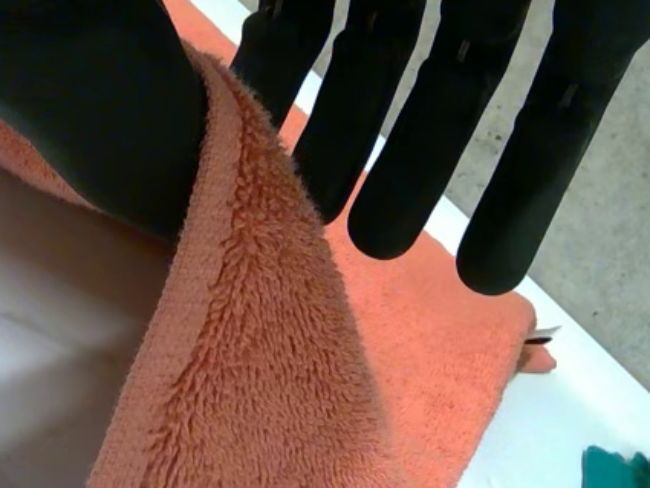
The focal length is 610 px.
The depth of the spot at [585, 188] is 57.7cm.
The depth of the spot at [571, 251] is 59.0cm.
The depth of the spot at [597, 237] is 57.8cm.
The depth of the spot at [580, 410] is 40.7cm.
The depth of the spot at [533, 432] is 33.3cm.
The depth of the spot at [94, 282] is 20.3cm.
